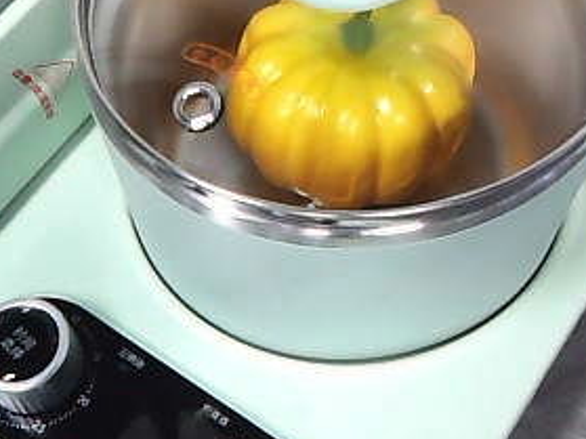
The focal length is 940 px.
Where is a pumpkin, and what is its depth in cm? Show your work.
Position in the image: (345, 101)
Edges: (227, 108), (470, 93)
Apparent size = sqrt((470 - 227)^2 + (108 - 93)^2) = 243 px
Real size: about 7.8 cm
Distance from the camera = focal length * real size / apparent size = 940 * 7.8 / 243 = 30.2 cm
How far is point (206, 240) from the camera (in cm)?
26.0
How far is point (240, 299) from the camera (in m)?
0.284
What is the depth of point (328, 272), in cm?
25.1
